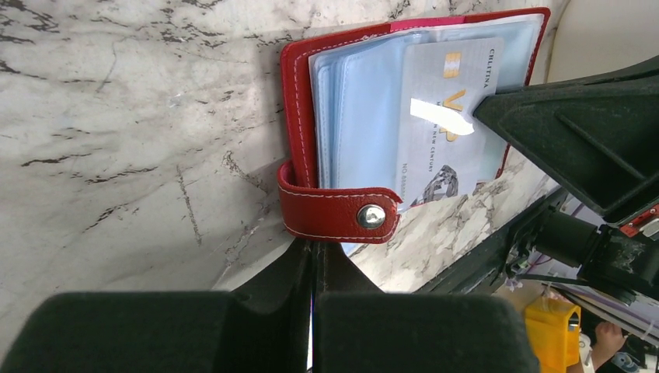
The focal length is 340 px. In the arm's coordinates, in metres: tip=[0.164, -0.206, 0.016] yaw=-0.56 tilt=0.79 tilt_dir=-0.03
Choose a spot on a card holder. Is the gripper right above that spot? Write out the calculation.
Card holder: pixel (323, 213)
Spot straight below the gripper: (304, 224)
Offset right in the picture: about -0.014 m (measured in the arm's xy plane; from this camera angle, the point appears right of the landing spot)
Offset up in the picture: about 0.026 m
Picture right, in the arm's axes = (cos(yaw), sin(yaw)) = (cos(-0.56), sin(-0.56)) = (0.847, -0.531)
Picture up, in the arm's axes = (-sin(yaw), cos(yaw)) = (0.531, 0.847)
Move = offset right * picture right + offset up * picture up = -0.014 * (0.847, -0.531) + 0.026 * (0.531, 0.847) = (0.002, 0.029) m
Target = tip + move = (0.164, -0.206) + (0.002, 0.029) = (0.166, -0.177) m
Distance to move = sqrt(0.002^2 + 0.029^2) = 0.029 m
Lined up (within 0.02 m)? 0.029 >= 0.02, so no
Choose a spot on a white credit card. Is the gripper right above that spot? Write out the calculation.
White credit card: pixel (451, 67)
Spot straight below the gripper: (304, 224)
Offset right in the picture: about 0.073 m
Offset up in the picture: about 0.064 m
Picture right, in the arm's axes = (cos(yaw), sin(yaw)) = (cos(-0.56), sin(-0.56)) = (0.847, -0.531)
Picture up, in the arm's axes = (-sin(yaw), cos(yaw)) = (0.531, 0.847)
Move = offset right * picture right + offset up * picture up = 0.073 * (0.847, -0.531) + 0.064 * (0.531, 0.847) = (0.096, 0.015) m
Target = tip + move = (0.164, -0.206) + (0.096, 0.015) = (0.260, -0.191) m
Distance to move = sqrt(0.096^2 + 0.015^2) = 0.097 m
Lined up (within 0.02 m)? 0.097 >= 0.02, so no
